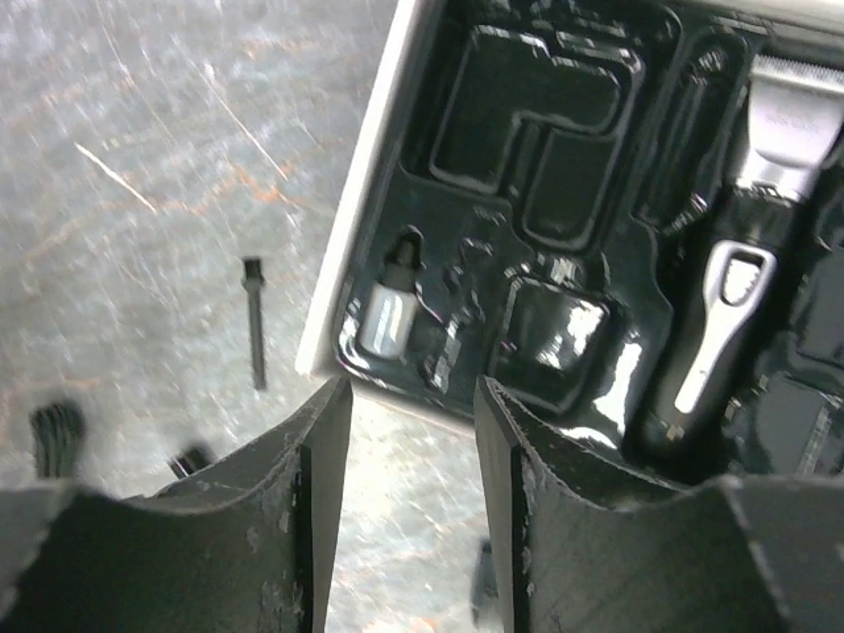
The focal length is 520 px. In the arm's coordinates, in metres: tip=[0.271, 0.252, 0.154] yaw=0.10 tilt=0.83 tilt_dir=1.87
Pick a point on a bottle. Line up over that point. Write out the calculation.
Bottle: pixel (393, 303)
Spot straight below the gripper: (454, 352)
Error right in the image ≈ -0.029 m
Error up in the image ≈ 0.022 m
Image right, in the arm's axes = (cos(yaw), sin(yaw)) = (cos(0.10), sin(0.10)) = (0.995, 0.100)
Image up, in the arm's axes = (-sin(yaw), cos(yaw)) = (-0.100, 0.995)
Move = error right · image right + error up · image up = -0.029 · (0.995, 0.100) + 0.022 · (-0.100, 0.995) = (-0.031, 0.019) m
Goal = tip + move = (0.271, 0.252) + (-0.031, 0.019) = (0.240, 0.271) m
Length of the move = √((-0.031)² + 0.019²) = 0.036 m
Lined up to begin with (within 0.02 m)? 0.036 ≥ 0.02, so no
